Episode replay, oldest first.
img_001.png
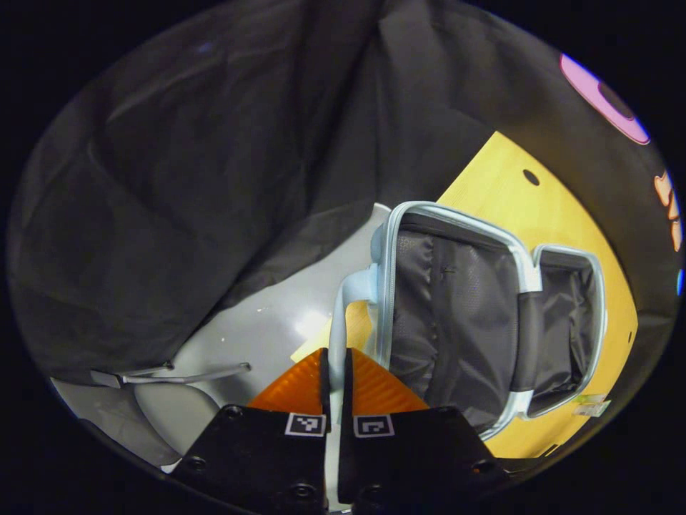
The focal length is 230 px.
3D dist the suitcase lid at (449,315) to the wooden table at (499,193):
33.1 centimetres
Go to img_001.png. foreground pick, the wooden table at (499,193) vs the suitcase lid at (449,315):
the suitcase lid
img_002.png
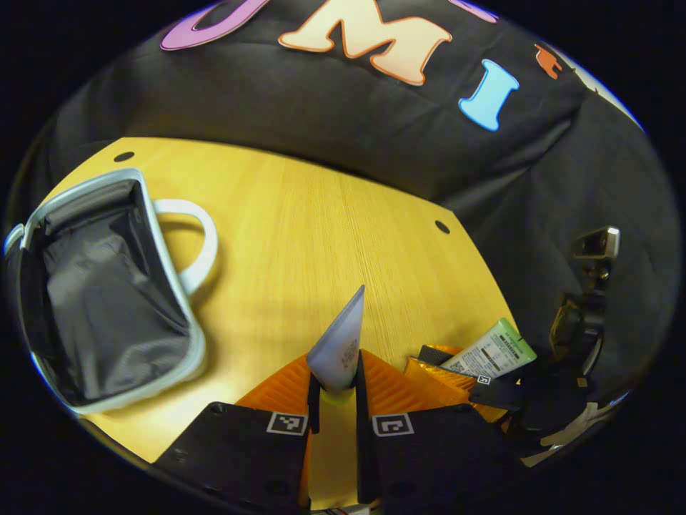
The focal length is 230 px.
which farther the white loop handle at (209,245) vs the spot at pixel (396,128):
the spot at pixel (396,128)
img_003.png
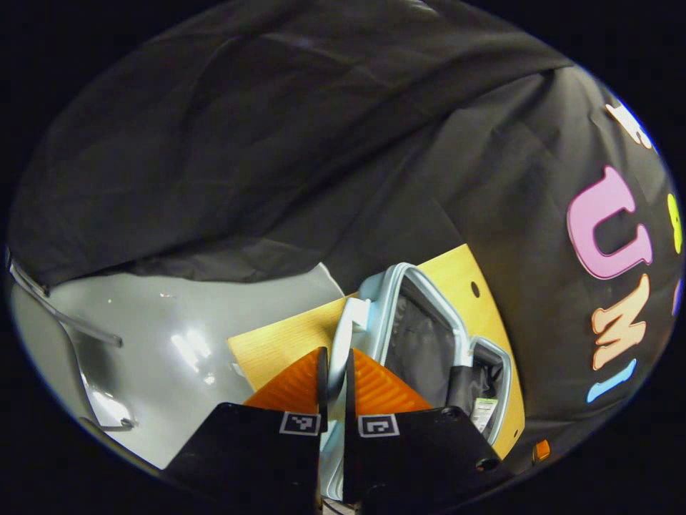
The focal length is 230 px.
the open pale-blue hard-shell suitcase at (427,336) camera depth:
28.3 centimetres
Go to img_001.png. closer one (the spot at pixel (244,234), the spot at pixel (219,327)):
the spot at pixel (244,234)
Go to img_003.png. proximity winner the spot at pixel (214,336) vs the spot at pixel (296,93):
the spot at pixel (296,93)
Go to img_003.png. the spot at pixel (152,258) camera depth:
54.6 centimetres
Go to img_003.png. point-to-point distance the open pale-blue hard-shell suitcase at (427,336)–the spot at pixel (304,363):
22.8 centimetres
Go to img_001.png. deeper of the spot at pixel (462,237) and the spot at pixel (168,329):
the spot at pixel (168,329)
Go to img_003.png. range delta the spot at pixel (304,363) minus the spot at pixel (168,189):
-24.3 centimetres
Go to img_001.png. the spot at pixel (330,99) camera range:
44.3 centimetres
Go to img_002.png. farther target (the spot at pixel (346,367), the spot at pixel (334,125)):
the spot at pixel (334,125)
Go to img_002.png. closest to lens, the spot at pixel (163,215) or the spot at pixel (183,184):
the spot at pixel (163,215)
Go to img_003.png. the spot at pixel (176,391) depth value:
51.2 centimetres
